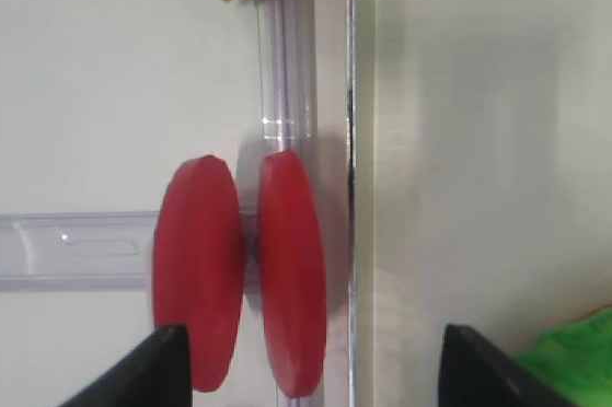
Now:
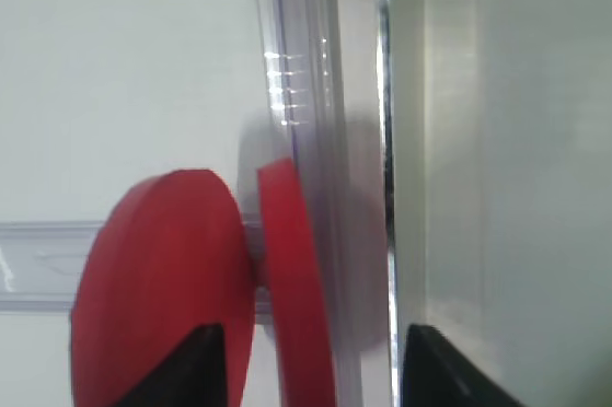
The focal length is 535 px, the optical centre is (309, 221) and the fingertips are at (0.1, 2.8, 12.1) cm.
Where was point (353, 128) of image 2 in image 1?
[323, 144]
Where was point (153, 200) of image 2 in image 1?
[197, 180]
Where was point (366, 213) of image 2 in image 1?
[331, 208]
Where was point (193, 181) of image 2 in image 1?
[216, 167]
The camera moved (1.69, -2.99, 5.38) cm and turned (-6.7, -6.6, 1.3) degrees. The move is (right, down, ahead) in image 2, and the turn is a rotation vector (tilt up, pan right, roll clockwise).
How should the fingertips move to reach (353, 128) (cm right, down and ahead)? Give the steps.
Match in image 1: (323, 144)
Lens distortion: small
Without the rotation = (323, 144) rotated by (6.7, 6.6, -1.3) degrees = (384, 77)
Disparity in y = 77 − 128 = -51 px
Pixels from centre = 77 − 221 = -144 px
Depth = (focal length × move down − pixels from centre × move ahead) / disparity = (535 × (-2.99) − (-144) × 5.38) / (-51) = (-1599.65 − (-774.72)) / (-51) = -824.93 / (-51) = 16.2 cm
Right of the camera = (x − centre x) × depth / focal length = (353 − 309) × 16.2 / 535 = 1.3 cm
Down from the camera = (y − centre y) × depth / focal length = (128 − 221) × 16.2 / 535 = -2.8 cm
Offset = (right, down, depth) − fingertips = (1.3, -2.8, 16.2) − (0.1, 2.8, 12.1) = (1.2, -5.6, 4.1) cm
Would closing now pinch that exact spot? no
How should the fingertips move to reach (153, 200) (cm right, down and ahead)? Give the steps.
Match in image 1: (197, 180)
Lens distortion: small
Without the rotation = (197, 180) rotated by (6.7, 6.6, -1.3) degrees = (257, 119)
Disparity in x = 257 − 153 = 104 px
Pixels from centre = 257 − 309 = -52 px
Depth = (focal length × move right − pixels from centre × move ahead) / disparity = (535 × 1.69 − (-52) × 5.38) / 104 = (904.15 − (-279.76)) / 104 = 1183.91 / 104 = 11.4 cm
Right of the camera = (x − centre x) × depth / focal length = (153 − 309) × 11.4 / 535 = -3.3 cm
Down from the camera = (y − centre y) × depth / focal length = (200 − 221) × 11.4 / 535 = -0.4 cm
Offset = (right, down, depth) − fingertips = (-3.3, -0.4, 11.4) − (0.1, 2.8, 12.1) = (-3.4, -3.2, -0.7) cm
Would closing now pinch that exact spot? no
